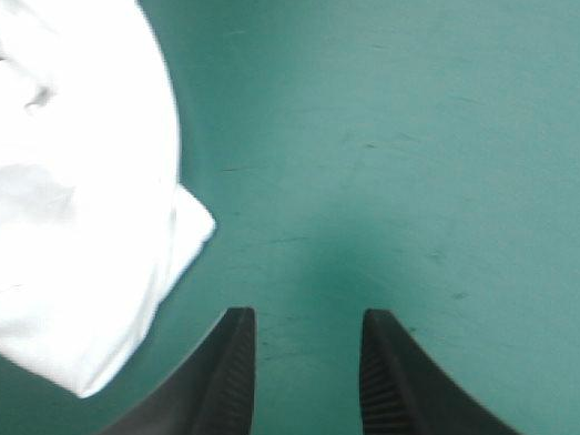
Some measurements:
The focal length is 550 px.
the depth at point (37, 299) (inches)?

The distance between the lens and point (37, 299) is 12.0in.

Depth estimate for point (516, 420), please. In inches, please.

From the viewpoint of this photo, point (516, 420) is 11.3in away.

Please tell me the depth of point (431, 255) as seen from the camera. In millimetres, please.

Point (431, 255) sits 294mm from the camera.

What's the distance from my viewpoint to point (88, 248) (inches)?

The distance from the camera to point (88, 248) is 12.3in.

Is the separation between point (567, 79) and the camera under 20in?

yes

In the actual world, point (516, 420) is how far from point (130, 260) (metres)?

From point (516, 420) to point (130, 260) it is 0.223m.

